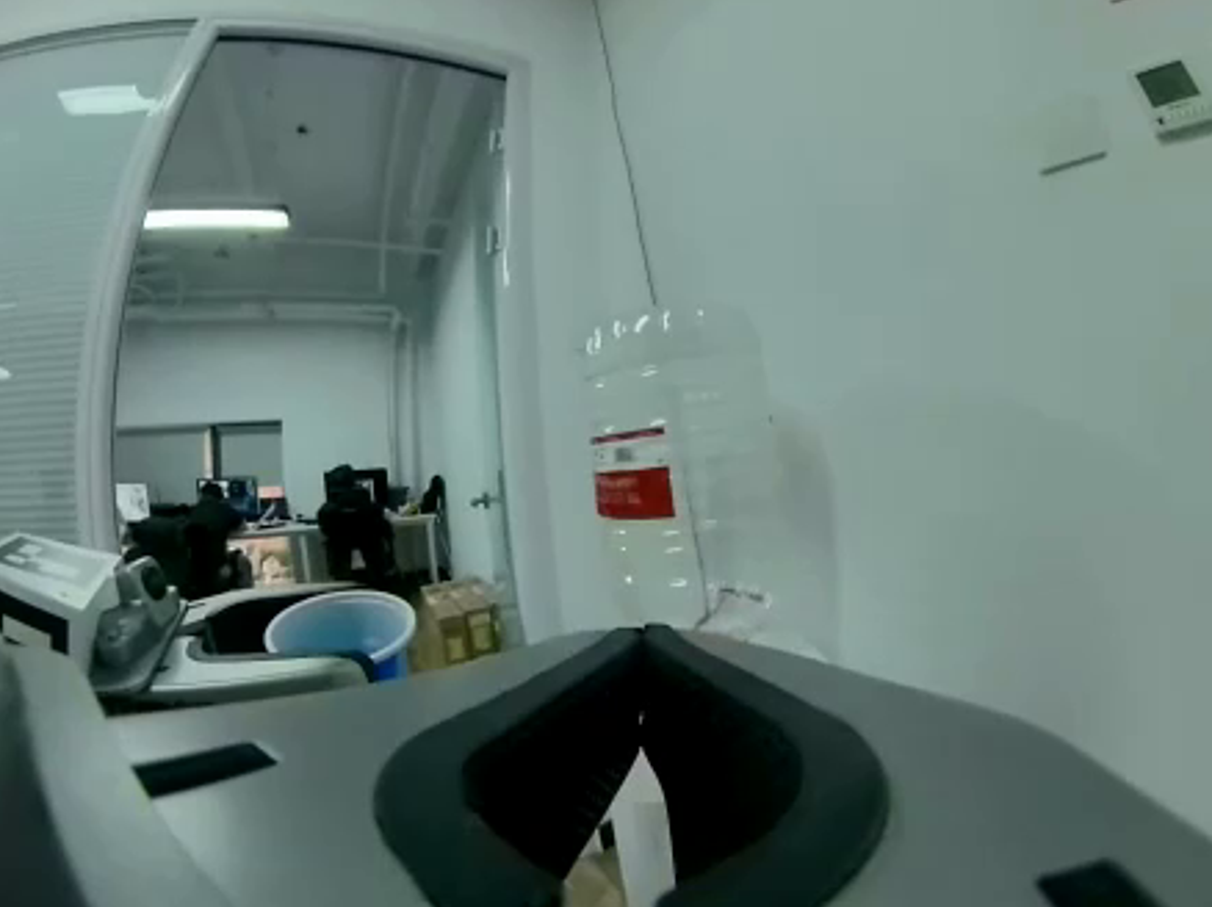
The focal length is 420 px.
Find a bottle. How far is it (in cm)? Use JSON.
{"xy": [668, 468], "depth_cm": 44.5}
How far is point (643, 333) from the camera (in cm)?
46.6
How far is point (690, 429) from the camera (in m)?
0.448
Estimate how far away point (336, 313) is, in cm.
362.8
